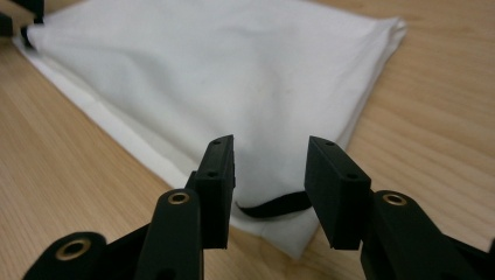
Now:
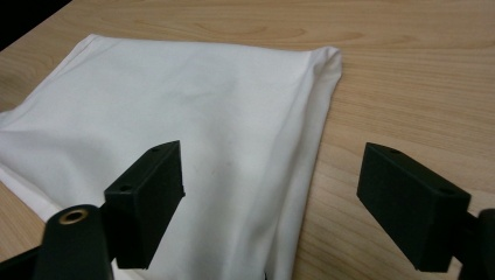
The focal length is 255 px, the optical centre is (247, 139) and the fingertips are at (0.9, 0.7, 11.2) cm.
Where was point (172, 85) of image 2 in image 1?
[233, 18]
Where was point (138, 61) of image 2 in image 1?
out of view
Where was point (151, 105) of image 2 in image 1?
[210, 31]
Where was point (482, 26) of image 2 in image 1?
out of view
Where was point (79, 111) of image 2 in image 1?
[133, 26]
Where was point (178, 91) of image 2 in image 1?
[238, 25]
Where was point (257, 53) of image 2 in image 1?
[320, 11]
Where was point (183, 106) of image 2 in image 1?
[243, 39]
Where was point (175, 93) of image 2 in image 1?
[235, 27]
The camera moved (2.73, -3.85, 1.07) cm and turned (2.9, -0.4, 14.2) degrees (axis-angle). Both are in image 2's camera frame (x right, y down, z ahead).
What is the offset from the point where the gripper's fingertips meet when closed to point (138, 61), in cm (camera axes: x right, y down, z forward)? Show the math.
Same point in image 1: out of view, so can't triangulate
Depth by eye ~ 25.5 cm
Right of the camera = (x - centre x) * depth / focal length = (138 - 247) * 25.5 / 255 = -10.9 cm
Down from the camera = (y - centre y) * depth / focal length = (61 - 139) * 25.5 / 255 = -7.8 cm
From the fingertips = (right, down, depth) - fingertips = (-10.9, -7.8, 25.5) - (0.9, 0.7, 11.2) = (-11.8, -8.5, 14.3) cm
Between the fingers? no
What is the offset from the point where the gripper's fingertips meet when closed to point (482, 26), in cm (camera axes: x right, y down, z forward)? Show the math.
Same point in image 1: out of view, so can't triangulate
Depth by eye ~ 17.6 cm
Right of the camera ~ 16.4 cm
Down from the camera ~ -7.9 cm
From the fingertips = (right, down, depth) - fingertips = (16.4, -7.9, 17.6) - (0.9, 0.7, 11.2) = (15.5, -8.6, 6.4) cm
Between the fingers? no
